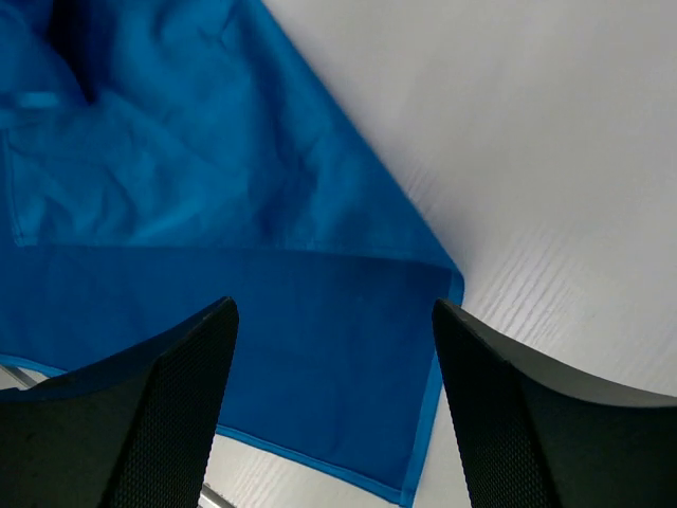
pixel column 297, row 71 camera depth	23.3 centimetres
foreground pick, pixel column 572, row 296 vs pixel column 470, row 423	pixel column 470, row 423
pixel column 518, row 209 depth from viewpoint	21.6 centimetres
pixel column 572, row 378/pixel column 372, row 344 closer to camera	pixel column 572, row 378
pixel column 138, row 422 depth value	7.5 centimetres
